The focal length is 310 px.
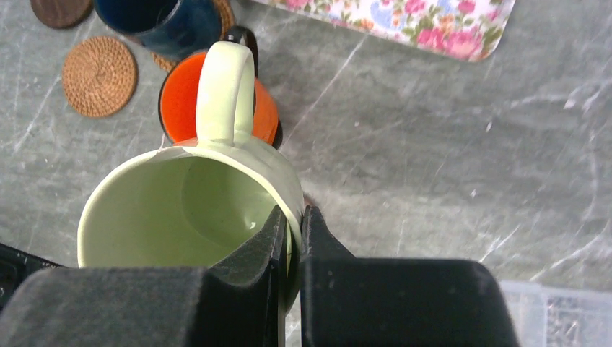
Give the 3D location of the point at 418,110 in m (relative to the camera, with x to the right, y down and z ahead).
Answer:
(0.108, -0.062, 0.318)

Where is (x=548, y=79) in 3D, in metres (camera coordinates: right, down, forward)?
(0.228, -0.090, 0.299)

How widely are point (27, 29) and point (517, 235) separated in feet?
2.026

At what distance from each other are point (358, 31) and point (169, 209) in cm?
26.4

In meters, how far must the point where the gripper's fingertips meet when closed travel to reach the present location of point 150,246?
0.075

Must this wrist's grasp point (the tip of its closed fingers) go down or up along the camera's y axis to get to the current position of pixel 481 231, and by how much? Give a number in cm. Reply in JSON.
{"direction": "down", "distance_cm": 4.0}

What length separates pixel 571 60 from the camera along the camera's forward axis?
29.6cm

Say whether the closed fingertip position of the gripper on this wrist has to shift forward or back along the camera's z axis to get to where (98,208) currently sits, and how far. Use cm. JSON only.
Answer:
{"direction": "back", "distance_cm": 3.0}

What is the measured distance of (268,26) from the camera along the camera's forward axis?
1.128 feet

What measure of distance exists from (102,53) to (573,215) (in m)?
0.538

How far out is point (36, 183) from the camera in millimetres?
388

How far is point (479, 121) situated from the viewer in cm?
30.8

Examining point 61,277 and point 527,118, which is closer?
point 61,277

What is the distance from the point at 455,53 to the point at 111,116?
15.45 inches

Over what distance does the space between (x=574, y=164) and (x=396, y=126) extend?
0.558 ft

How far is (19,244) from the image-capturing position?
1.282ft

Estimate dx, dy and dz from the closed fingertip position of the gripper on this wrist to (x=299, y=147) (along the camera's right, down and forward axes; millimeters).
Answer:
(-7, -45, 187)

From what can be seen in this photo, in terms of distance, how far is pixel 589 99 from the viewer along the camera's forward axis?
29.3cm

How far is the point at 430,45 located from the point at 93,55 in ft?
1.270

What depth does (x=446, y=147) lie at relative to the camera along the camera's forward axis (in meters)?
0.313

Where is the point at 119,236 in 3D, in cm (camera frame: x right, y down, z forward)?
(-8.4, 2.8, 13.5)

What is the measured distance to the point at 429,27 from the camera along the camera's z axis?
31.4 centimetres

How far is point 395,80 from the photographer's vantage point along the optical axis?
32.2 cm

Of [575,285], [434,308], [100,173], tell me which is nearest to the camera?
[434,308]

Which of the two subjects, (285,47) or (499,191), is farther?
(285,47)

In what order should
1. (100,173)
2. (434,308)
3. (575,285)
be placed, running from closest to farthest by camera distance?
1. (434,308)
2. (575,285)
3. (100,173)

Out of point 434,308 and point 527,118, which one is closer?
point 434,308
